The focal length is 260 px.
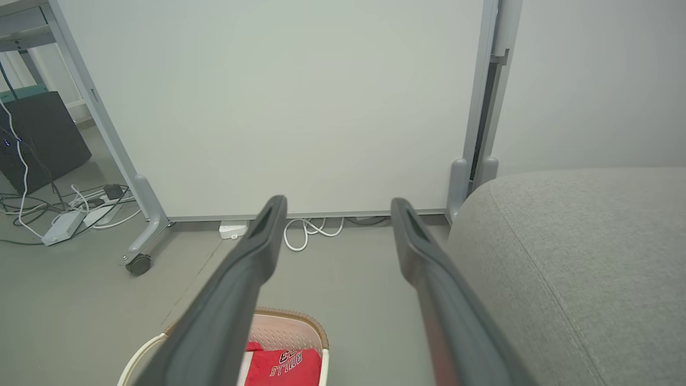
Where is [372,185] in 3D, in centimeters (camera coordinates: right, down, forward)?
(9.2, -1.6, 75.8)

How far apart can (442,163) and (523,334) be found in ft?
1.698

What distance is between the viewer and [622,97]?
0.574 meters

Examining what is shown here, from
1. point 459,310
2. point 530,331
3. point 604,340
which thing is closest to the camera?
point 459,310

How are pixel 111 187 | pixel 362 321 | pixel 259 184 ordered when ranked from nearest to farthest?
pixel 362 321 → pixel 259 184 → pixel 111 187

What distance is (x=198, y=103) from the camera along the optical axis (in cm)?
67.1

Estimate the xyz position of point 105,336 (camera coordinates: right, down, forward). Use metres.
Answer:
(-0.572, 0.354, 0.607)

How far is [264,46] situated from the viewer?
0.589 m

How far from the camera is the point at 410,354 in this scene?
51.9 cm

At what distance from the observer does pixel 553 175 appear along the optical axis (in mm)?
386

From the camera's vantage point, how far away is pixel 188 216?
0.880m

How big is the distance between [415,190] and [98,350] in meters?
0.883

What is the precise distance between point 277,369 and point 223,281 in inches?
17.46

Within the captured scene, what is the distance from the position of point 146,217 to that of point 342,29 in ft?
3.238

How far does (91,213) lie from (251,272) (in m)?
1.442

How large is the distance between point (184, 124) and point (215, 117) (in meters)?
0.095

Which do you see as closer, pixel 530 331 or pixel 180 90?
pixel 530 331

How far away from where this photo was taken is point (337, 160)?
724 millimetres

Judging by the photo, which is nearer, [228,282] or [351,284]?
[228,282]

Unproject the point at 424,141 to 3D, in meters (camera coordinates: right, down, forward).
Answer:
(0.217, -0.129, 0.676)

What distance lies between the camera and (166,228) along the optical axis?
3.149ft

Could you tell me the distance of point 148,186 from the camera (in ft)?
2.699

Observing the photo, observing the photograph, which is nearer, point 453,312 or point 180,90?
point 453,312
